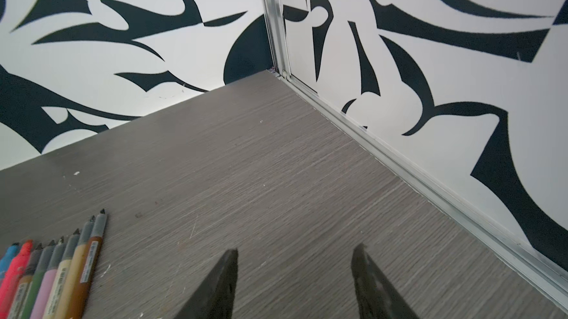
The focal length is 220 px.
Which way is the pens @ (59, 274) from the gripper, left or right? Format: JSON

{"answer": "left"}

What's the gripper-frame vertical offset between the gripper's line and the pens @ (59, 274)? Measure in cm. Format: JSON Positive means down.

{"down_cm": 13.7}

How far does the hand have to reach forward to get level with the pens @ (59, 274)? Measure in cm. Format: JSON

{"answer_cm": 8.1}

